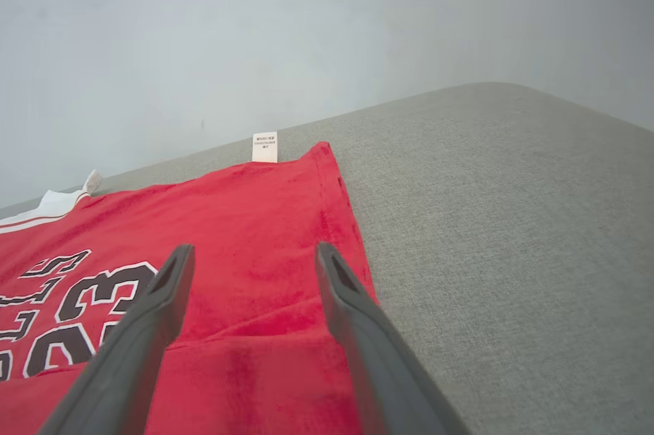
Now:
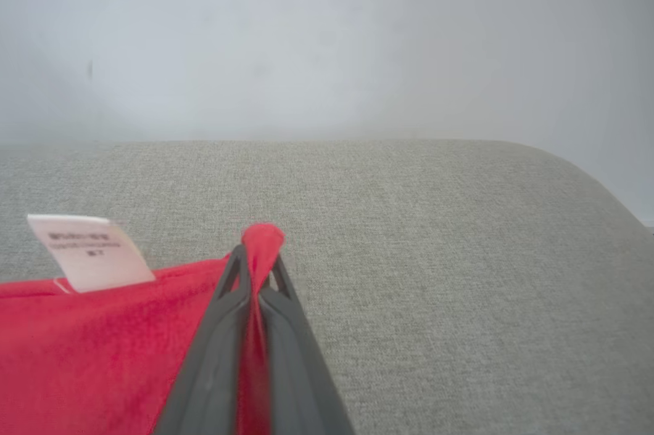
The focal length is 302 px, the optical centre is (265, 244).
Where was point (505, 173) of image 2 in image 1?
[430, 100]
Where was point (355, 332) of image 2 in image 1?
[345, 149]
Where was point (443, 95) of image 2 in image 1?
[412, 88]
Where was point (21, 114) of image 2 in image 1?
[160, 158]
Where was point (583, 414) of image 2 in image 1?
[445, 147]
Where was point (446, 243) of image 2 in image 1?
[389, 124]
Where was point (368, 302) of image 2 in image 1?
[351, 143]
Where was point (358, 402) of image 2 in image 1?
[347, 160]
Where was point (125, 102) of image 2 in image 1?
[218, 138]
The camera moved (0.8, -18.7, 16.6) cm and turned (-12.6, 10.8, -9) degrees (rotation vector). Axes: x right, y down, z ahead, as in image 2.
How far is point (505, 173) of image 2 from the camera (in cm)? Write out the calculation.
In image 1: (430, 100)
Lens distortion: small
With the camera's turn undone = (430, 100) rotated by (12.6, -10.8, 9) degrees = (403, 52)
Shift in y = 52 − 173 = -121 px
Pixels from centre = 52 − 244 = -192 px
Depth = (focal length × move down − pixels from centre × move ahead) ÷ shift = (302 × (-18.7) − (-192) × 16.6) ÷ (-121) = (-5647.4 − (-3187.2)) ÷ (-121) = -2460.2 ÷ (-121) = 20.3 cm
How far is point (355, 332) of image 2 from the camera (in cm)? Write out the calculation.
In image 1: (345, 149)
Lens distortion: small
With the camera's turn undone = (345, 149) rotated by (12.6, -10.8, 9) degrees = (311, 85)
Shift in y = 85 − 332 = -247 px
Pixels from centre = 85 − 244 = -159 px
Depth = (focal length × move down − pixels from centre × move ahead) ÷ shift = (302 × (-18.7) − (-159) × 16.6) ÷ (-247) = (-5647.4 − (-2639.4)) ÷ (-247) = -3008 ÷ (-247) = 12.2 cm
